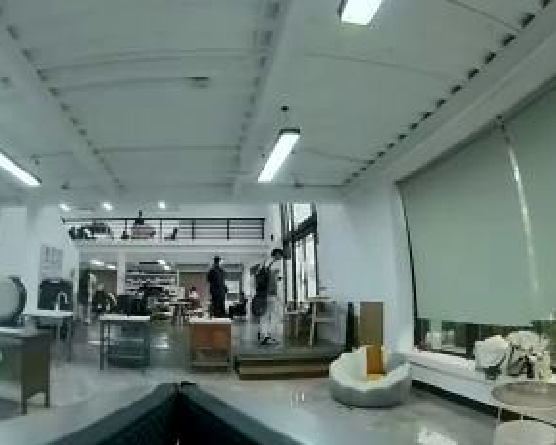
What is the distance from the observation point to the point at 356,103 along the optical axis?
286.6 centimetres

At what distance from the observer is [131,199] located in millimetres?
4222

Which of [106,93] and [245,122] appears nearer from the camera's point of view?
[106,93]

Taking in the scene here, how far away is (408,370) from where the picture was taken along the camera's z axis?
2.89 metres

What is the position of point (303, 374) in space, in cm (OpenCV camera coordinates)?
(43.3, 207.9, 385.1)

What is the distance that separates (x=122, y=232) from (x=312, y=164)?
351.4 cm

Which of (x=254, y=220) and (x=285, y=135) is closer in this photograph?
(x=285, y=135)

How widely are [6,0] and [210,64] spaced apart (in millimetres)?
1524

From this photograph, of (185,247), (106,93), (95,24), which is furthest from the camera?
(185,247)

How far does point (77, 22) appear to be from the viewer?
139.9 centimetres

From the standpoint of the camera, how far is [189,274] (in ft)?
16.76

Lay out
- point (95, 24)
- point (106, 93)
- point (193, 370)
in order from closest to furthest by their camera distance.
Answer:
point (95, 24)
point (106, 93)
point (193, 370)

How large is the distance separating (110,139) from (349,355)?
378.4cm

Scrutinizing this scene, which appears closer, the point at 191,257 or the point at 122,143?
the point at 122,143

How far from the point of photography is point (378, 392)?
8.776 feet

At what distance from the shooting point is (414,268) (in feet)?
12.78

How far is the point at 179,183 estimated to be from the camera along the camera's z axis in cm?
442.3

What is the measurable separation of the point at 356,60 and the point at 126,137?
2.43 metres

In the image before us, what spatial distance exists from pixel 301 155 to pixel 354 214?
1587 millimetres

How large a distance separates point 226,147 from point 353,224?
2551 mm

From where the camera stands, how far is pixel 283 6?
1.63 metres

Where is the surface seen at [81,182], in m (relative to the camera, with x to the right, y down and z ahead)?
(-2.985, -0.686, 3.780)

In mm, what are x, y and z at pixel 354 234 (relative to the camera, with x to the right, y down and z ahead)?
(1255, 180, 4898)
